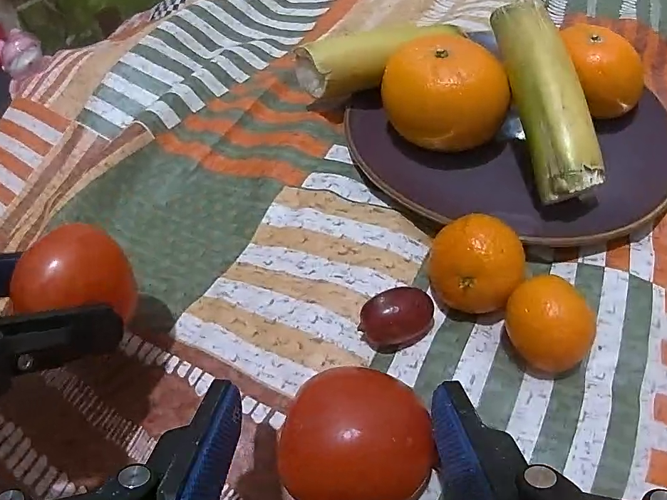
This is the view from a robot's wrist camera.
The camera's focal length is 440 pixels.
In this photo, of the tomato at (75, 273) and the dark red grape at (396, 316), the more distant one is the dark red grape.
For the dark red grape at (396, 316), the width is 2.8 centimetres.
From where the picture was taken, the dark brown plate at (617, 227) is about 16.0 centimetres away.
